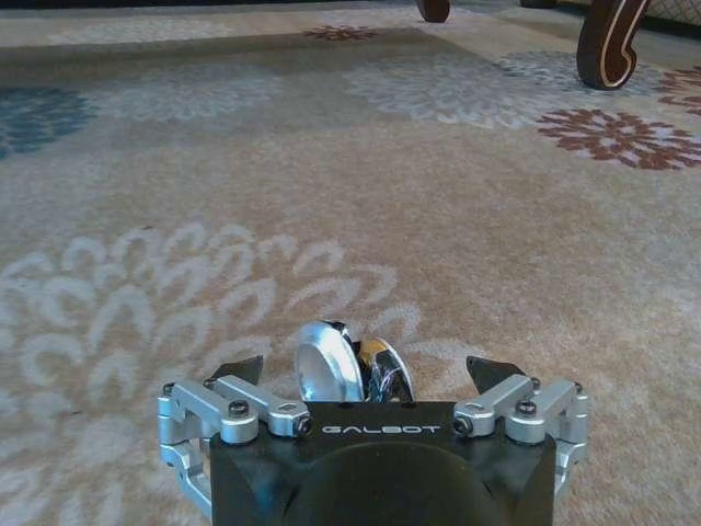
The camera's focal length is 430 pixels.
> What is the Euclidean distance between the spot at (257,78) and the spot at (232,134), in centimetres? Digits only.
27.5
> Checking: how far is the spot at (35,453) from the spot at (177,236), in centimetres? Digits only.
20.8
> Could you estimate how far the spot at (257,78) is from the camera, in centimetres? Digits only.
80.0
